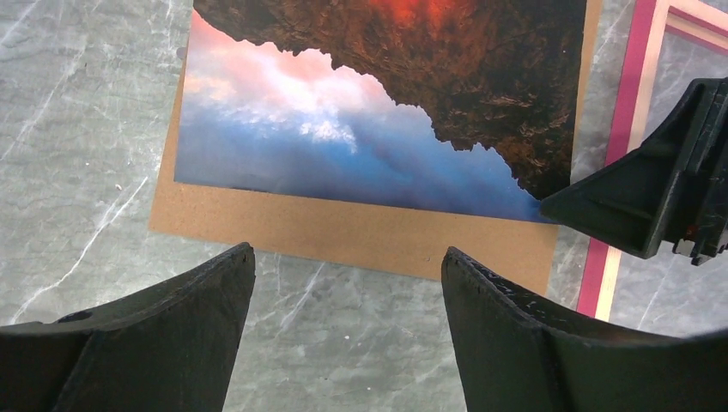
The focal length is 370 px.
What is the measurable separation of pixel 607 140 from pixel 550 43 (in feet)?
0.33

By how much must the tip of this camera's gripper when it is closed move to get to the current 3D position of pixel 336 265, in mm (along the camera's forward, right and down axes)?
(119, -13, 24)

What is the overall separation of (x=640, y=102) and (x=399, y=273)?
0.26 m

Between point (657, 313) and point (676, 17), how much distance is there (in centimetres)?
27.3

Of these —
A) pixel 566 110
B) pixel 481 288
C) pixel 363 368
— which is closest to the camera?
pixel 481 288

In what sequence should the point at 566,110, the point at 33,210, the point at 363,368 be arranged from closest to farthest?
the point at 33,210 < the point at 363,368 < the point at 566,110

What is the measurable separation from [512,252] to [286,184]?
0.610 feet

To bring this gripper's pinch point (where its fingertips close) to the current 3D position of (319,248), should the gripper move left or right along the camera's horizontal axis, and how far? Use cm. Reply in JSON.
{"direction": "left", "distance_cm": 2.4}

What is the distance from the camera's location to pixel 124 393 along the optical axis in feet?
0.22

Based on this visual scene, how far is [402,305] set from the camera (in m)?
0.28

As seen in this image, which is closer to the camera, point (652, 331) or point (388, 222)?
point (388, 222)

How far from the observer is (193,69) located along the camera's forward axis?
23.6 cm

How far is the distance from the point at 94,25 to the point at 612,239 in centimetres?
34.8

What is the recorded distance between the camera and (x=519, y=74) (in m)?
0.29

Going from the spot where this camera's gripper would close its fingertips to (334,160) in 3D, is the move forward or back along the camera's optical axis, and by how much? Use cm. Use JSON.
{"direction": "forward", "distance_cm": 11.1}

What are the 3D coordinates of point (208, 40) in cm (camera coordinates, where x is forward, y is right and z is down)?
(23.7, -10.0, -10.8)

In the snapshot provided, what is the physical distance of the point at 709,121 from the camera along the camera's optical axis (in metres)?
0.19

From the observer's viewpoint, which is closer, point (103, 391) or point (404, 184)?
point (103, 391)

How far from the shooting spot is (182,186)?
0.24 m

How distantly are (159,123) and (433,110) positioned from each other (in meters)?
0.19

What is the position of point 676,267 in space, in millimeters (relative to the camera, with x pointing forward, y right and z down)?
(347, 298, 56)

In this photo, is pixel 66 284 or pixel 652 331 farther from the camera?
pixel 652 331

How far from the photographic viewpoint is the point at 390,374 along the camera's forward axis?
28.1cm

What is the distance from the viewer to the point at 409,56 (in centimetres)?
27.1

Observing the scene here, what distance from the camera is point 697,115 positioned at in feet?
0.63

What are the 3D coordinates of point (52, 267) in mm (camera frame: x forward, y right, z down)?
(225, -191, 36)

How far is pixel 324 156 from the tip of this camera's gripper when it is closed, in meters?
0.12
